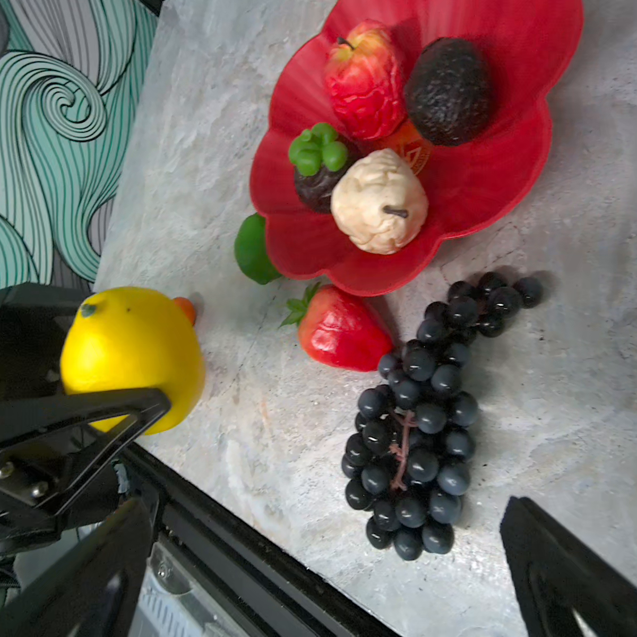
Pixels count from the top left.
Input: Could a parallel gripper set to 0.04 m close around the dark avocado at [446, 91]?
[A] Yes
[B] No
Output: [B] No
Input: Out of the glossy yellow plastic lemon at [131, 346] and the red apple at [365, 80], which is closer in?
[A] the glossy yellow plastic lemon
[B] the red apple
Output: [A] the glossy yellow plastic lemon
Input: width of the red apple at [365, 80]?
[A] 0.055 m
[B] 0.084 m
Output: [A] 0.055 m
